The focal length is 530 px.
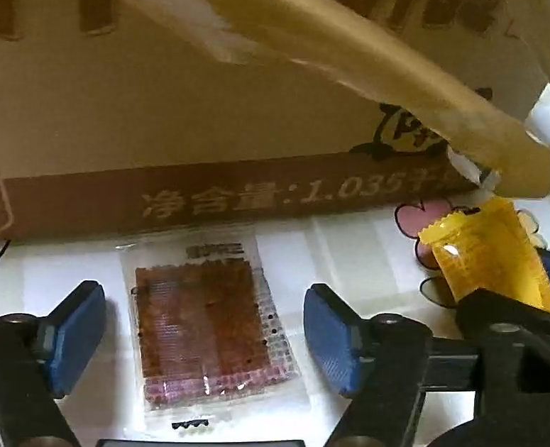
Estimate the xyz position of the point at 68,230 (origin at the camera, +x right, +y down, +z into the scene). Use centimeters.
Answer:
(-6.9, 0.3, 17.1)

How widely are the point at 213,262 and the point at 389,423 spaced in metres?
0.120

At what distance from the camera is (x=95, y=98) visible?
126 mm

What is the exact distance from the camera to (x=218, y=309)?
175 millimetres

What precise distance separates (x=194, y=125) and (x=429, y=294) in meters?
0.109

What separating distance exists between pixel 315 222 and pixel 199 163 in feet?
0.196

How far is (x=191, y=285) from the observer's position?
17.8 centimetres

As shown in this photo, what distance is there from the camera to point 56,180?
0.487 ft

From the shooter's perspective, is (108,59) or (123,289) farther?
(123,289)

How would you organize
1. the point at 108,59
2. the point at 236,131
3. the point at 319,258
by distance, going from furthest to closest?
1. the point at 319,258
2. the point at 236,131
3. the point at 108,59

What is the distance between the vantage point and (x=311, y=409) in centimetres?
15.8

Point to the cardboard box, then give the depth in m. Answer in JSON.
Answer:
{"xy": [100, 122], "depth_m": 0.133}

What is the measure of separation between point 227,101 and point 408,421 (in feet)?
0.316

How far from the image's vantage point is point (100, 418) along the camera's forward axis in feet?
0.472

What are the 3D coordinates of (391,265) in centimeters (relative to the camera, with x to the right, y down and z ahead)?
(4.4, 1.6, 19.8)

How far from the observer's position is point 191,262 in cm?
18.2

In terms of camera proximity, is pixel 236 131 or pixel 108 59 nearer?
pixel 108 59

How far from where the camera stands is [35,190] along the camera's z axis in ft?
0.490

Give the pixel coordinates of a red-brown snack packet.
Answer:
(210, 331)
